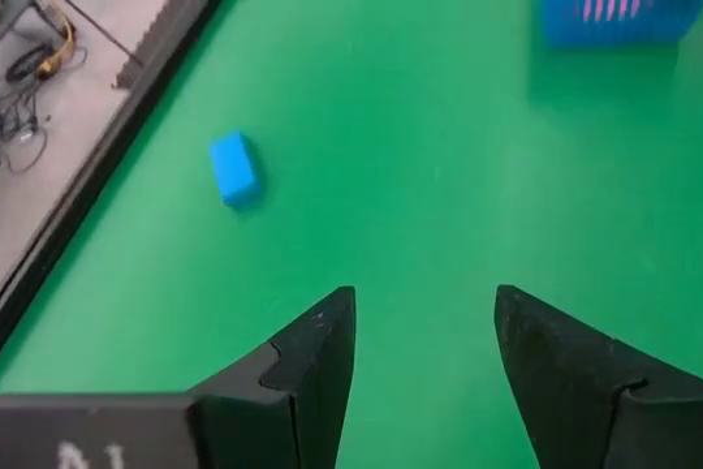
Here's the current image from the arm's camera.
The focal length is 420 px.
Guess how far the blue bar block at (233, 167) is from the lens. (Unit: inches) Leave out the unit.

13.2

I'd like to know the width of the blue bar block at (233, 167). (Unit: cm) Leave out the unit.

3.2

